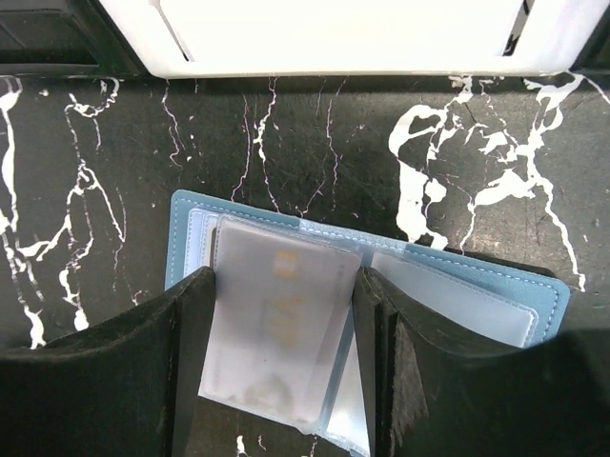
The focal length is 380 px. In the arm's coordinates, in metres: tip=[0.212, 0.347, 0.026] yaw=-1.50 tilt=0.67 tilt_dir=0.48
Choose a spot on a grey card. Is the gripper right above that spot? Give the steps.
Grey card: pixel (276, 333)
Where the gripper would land: (285, 274)
Gap right in the picture ≈ -0.004 m
Gap up in the picture ≈ -0.027 m
Picture right, in the arm's axes = (cos(yaw), sin(yaw)) = (cos(-1.50), sin(-1.50)) = (0.071, -0.997)
Picture up, in the arm's axes = (-sin(yaw), cos(yaw)) = (0.997, 0.071)
Move = gap right × picture right + gap up × picture up = -0.004 × (0.071, -0.997) + (-0.027) × (0.997, 0.071) = (-0.027, 0.002) m
Target = tip + move = (0.212, 0.347) + (-0.027, 0.002) = (0.185, 0.349) m
Length of the move = √((-0.027)² + 0.002²) = 0.027 m
Lined up (within 0.02 m)? 0.027 ≥ 0.02, so no
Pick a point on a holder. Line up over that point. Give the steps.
Holder: pixel (179, 237)
Where the gripper would land: (285, 274)
Gap right in the picture ≈ -0.053 m
Gap up in the picture ≈ 0.009 m
Picture right, in the arm's axes = (cos(yaw), sin(yaw)) = (cos(-1.50), sin(-1.50)) = (0.071, -0.997)
Picture up, in the arm's axes = (-sin(yaw), cos(yaw)) = (0.997, 0.071)
Move = gap right × picture right + gap up × picture up = -0.053 × (0.071, -0.997) + 0.009 × (0.997, 0.071) = (0.005, 0.053) m
Target = tip + move = (0.212, 0.347) + (0.005, 0.053) = (0.217, 0.400) m
Length of the move = √(0.005² + 0.053²) = 0.053 m
Lined up already (within 0.02 m)? 0.053 ≥ 0.02, so no
